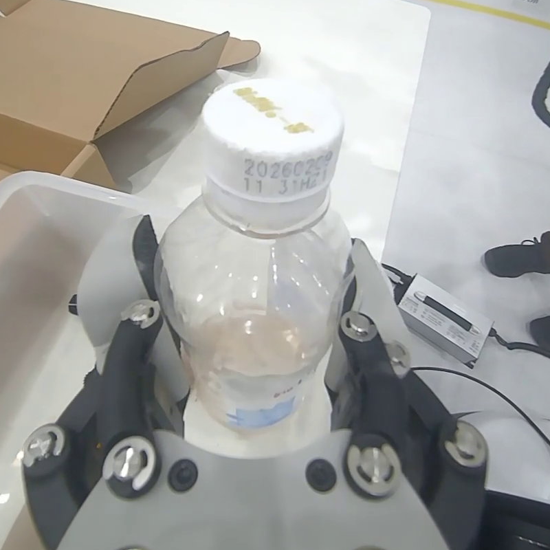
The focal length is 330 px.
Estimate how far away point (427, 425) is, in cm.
7.4
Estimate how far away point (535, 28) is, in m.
1.870
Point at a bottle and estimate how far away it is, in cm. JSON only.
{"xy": [250, 265], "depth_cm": 9.4}
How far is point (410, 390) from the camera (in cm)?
8.2
